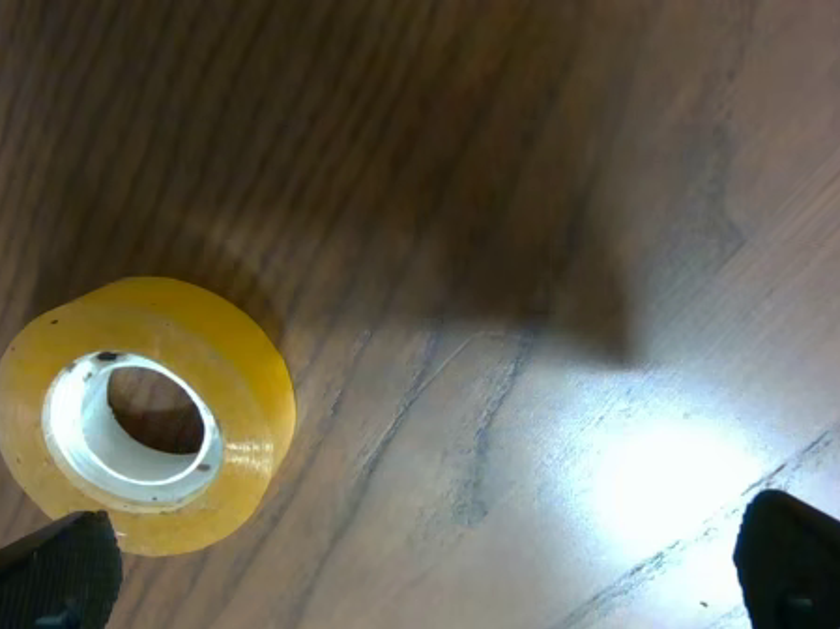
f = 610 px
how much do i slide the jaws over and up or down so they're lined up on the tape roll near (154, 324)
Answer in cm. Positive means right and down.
[-4.5, -2.8]

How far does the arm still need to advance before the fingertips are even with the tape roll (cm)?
2.7

